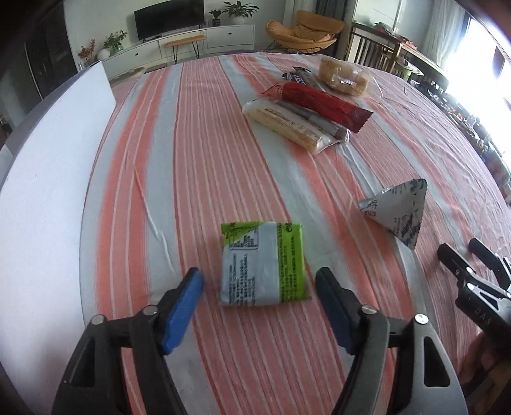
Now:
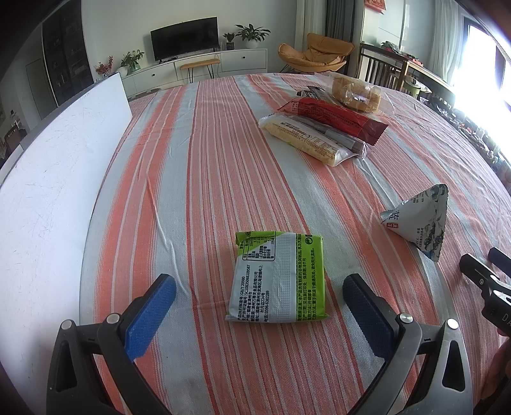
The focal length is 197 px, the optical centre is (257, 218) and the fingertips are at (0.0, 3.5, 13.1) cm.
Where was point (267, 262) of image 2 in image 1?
[251, 250]
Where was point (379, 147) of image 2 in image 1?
[363, 133]
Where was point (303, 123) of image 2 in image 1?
[287, 108]
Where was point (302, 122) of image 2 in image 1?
[286, 107]
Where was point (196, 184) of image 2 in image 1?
[182, 174]
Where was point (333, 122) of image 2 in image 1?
[317, 108]
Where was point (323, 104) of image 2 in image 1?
[307, 89]
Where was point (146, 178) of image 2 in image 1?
[133, 169]
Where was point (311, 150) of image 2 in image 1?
[294, 137]
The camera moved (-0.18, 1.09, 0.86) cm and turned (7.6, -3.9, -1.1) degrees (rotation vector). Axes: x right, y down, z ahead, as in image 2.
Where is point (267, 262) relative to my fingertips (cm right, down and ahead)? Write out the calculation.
In image 1: (251, 250)
Lens distortion: small
With the camera's turn undone = (251, 250) rotated by (-7.6, 3.9, 1.1) degrees = (264, 278)
Disparity in y = 278 - 262 = 16 px
Pixels from centre = 278 - 218 = 60 px
Depth = (focal length × move down - pixels from centre × move ahead) / disparity = (197 × 1.09 - 60 × 0.86) / 16 = (214.73 - 51.6) / 16 = 163.13 / 16 = 10.2 cm
Right of the camera = (x - centre x) × depth / focal length = (267 - 257) × 10.2 / 197 = 0.5 cm
Down from the camera = (y - centre y) × depth / focal length = (262 - 218) × 10.2 / 197 = 2.3 cm
Offset = (right, down, depth) - fingertips = (0.5, 2.3, 10.2) - (0.0, 3.5, 13.1) = (0.5, -1.2, -2.9) cm
Between the fingers? no
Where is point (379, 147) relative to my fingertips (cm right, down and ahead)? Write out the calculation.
In image 1: (363, 133)
Lens distortion: too large to triangulate
Depth ≈ 20.1 cm
Right of the camera ≈ 15.3 cm
Down from the camera ≈ -8.9 cm
Offset = (right, down, depth) - fingertips = (15.3, -8.9, 20.1) - (0.0, 3.5, 13.1) = (15.3, -12.4, 7.0) cm
Between the fingers? no
